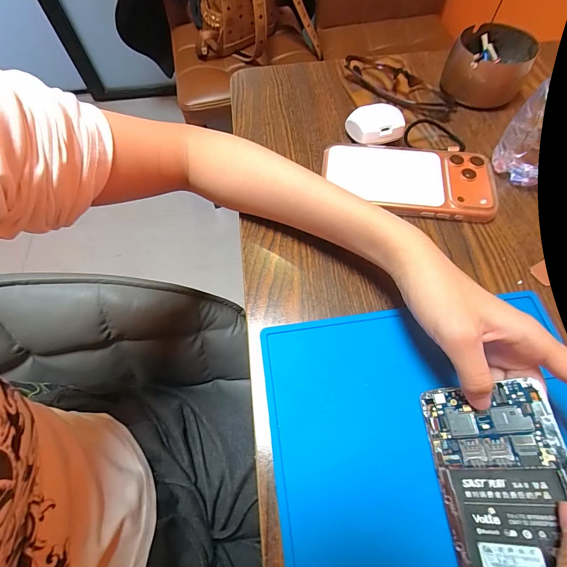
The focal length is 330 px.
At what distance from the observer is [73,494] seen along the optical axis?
0.293 metres

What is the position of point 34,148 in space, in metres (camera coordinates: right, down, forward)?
(-0.142, -0.077, 0.185)

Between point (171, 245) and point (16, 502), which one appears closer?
point (16, 502)

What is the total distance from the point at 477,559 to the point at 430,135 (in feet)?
1.218

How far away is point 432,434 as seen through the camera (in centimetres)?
21.7

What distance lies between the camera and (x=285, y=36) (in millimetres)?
1073

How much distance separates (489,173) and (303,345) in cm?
25.3

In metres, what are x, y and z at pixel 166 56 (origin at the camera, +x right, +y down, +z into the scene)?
(-0.449, -0.874, 1.251)

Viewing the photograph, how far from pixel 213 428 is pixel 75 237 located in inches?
39.90

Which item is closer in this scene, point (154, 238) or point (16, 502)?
point (16, 502)

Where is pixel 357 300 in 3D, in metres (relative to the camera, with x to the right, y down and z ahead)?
(0.062, 0.014, 0.273)

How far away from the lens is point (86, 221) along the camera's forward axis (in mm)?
1158

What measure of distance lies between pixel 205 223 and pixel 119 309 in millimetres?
852

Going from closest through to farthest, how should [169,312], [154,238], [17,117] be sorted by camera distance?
[17,117] → [169,312] → [154,238]

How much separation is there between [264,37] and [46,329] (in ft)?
2.936

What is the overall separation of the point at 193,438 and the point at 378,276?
338 mm

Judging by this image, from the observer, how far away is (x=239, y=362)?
51.6 cm

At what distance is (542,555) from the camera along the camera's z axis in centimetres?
17.3

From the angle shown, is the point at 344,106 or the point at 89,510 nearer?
the point at 89,510

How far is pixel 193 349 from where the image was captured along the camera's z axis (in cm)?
49.1

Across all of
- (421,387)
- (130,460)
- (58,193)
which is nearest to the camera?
(58,193)

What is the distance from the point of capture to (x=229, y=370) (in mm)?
527

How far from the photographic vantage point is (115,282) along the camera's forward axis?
45.2 centimetres
